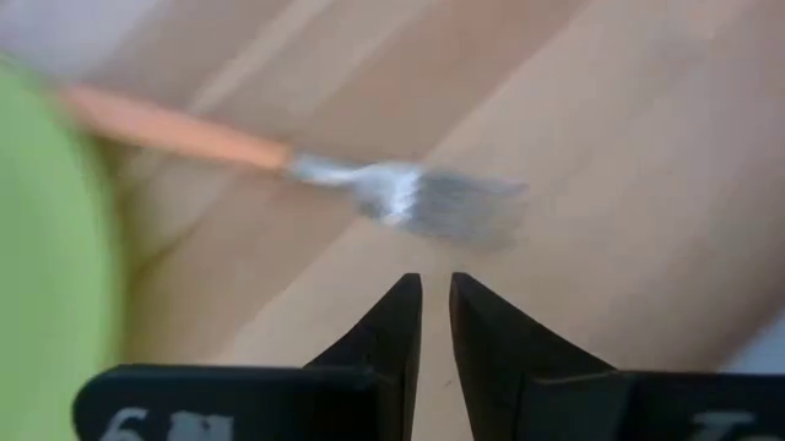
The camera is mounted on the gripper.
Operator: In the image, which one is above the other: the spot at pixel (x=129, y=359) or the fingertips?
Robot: The fingertips
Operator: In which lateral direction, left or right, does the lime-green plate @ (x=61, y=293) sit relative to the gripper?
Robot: Left
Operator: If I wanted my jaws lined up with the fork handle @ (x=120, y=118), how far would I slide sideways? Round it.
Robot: 5 inches left
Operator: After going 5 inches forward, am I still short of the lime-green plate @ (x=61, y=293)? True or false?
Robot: False
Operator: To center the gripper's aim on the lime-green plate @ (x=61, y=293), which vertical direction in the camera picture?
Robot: Down
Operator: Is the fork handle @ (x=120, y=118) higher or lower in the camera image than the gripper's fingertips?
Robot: Higher
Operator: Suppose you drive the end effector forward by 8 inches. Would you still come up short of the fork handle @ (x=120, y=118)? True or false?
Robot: False
